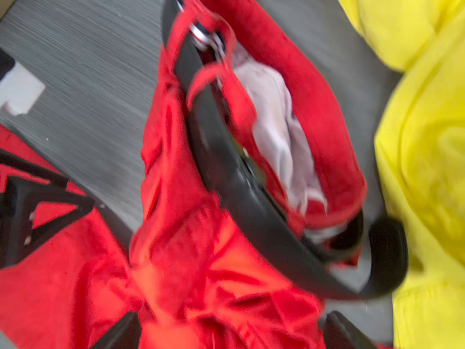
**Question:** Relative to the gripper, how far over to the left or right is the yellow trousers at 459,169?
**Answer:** Right: 0.202 m.

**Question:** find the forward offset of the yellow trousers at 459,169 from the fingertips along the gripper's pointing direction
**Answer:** Roughly 0.128 m.

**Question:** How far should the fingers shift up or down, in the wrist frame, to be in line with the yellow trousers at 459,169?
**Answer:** Up: 0.019 m.

